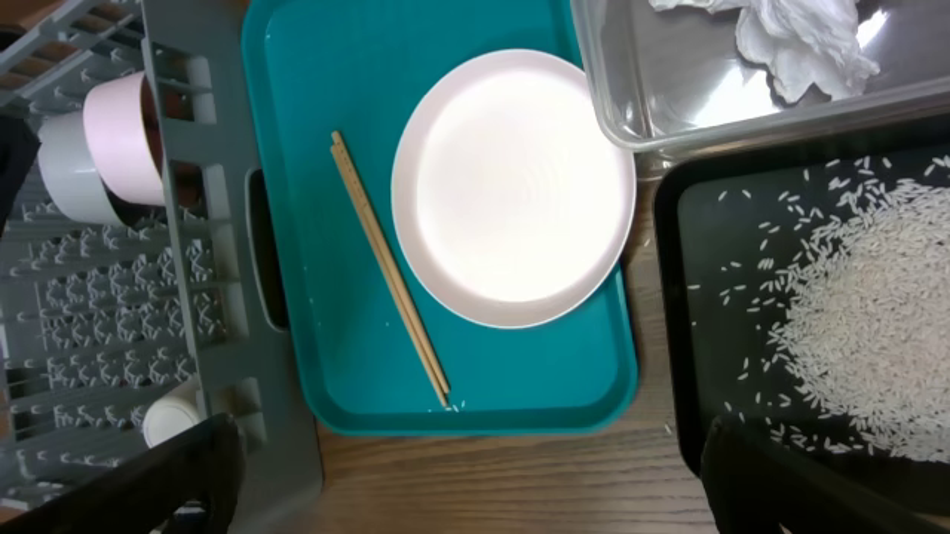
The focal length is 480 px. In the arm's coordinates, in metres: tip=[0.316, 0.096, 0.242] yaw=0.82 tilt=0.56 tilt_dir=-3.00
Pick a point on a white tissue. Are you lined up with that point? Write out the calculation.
White tissue: at (787, 37)
Spot straight below the gripper: (637, 289)
Offset right in the image ≈ 0.071 m
Offset up in the image ≈ 0.135 m
Image right, in the arm's axes = (cos(yaw), sin(yaw)) = (cos(0.82), sin(0.82)) = (0.682, 0.731)
Image up, in the arm's axes = (-sin(yaw), cos(yaw)) = (-0.731, 0.682)
Move = offset right × image right + offset up × image up = 0.071 × (0.682, 0.731) + 0.135 × (-0.731, 0.682) = (-0.050, 0.144) m
Target = tip + move = (0.316, 0.096) + (-0.050, 0.144) = (0.266, 0.240) m
Length of the move = √((-0.050)² + 0.144²) = 0.152 m
Lined up (within 0.02 m)? 0.152 ≥ 0.02, so no
